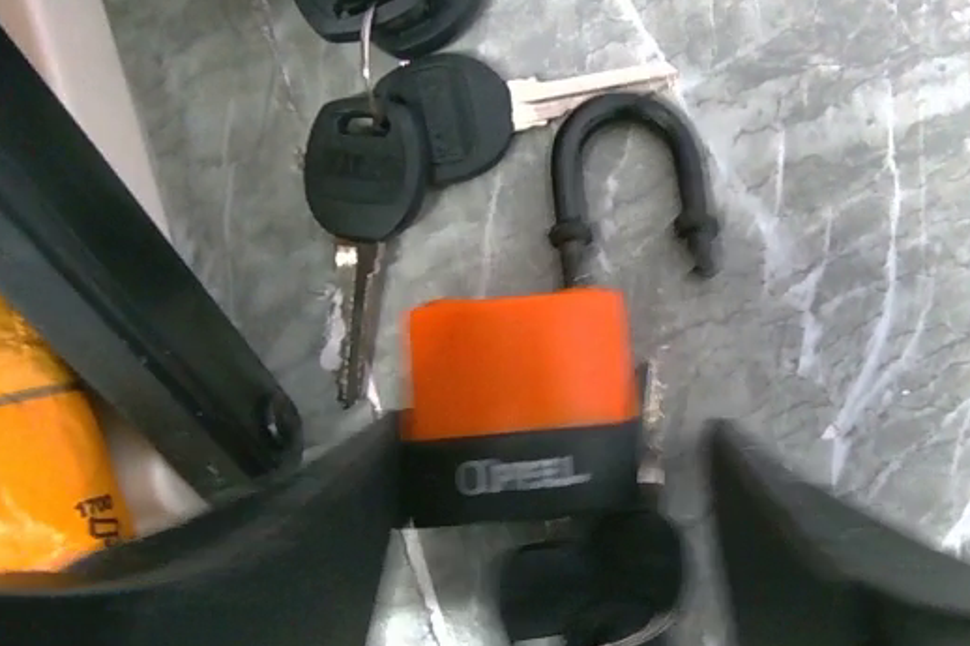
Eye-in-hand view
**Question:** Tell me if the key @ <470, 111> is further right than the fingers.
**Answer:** No.

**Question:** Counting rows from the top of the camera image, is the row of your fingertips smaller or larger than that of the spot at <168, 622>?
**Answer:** The row number is smaller for the fingertips.

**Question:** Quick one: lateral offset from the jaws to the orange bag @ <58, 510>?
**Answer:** About 7.2 cm to the left.

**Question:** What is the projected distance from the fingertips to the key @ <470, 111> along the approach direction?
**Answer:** About 5.2 cm along the axis.

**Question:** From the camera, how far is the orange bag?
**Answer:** That's 10.7 cm.

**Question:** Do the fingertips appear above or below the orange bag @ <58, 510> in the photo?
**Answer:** In the photo, the fingertips are above the orange bag @ <58, 510>.

